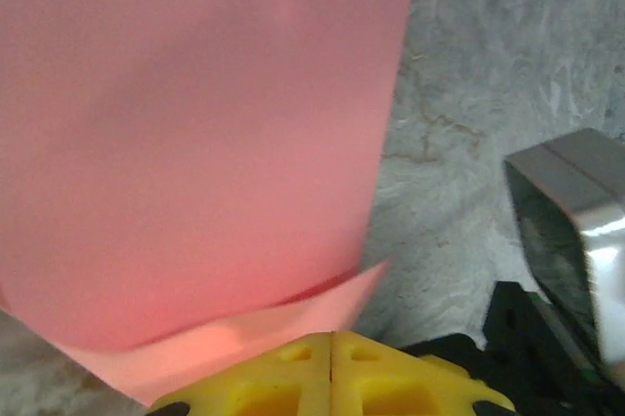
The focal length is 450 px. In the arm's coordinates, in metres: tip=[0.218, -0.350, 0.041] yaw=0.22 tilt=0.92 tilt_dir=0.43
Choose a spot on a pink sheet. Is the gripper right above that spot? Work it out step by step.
Pink sheet: at (186, 73)
Where the gripper would land: (246, 316)
Gap right in the picture: about -0.010 m
Gap up in the picture: about 0.057 m
Picture right, in the arm's axes = (cos(yaw), sin(yaw)) = (cos(0.22), sin(0.22)) = (0.976, 0.218)
Picture up, in the arm's axes = (-sin(yaw), cos(yaw)) = (-0.218, 0.976)
Move = gap right * picture right + gap up * picture up = -0.010 * (0.976, 0.218) + 0.057 * (-0.218, 0.976) = (-0.022, 0.053) m
Goal = tip + move = (0.218, -0.350) + (-0.022, 0.053) = (0.196, -0.297) m
Length of the move = sqrt((-0.022)^2 + 0.053^2) = 0.057 m
Lined up (within 0.02 m)? 0.057 >= 0.02, so no
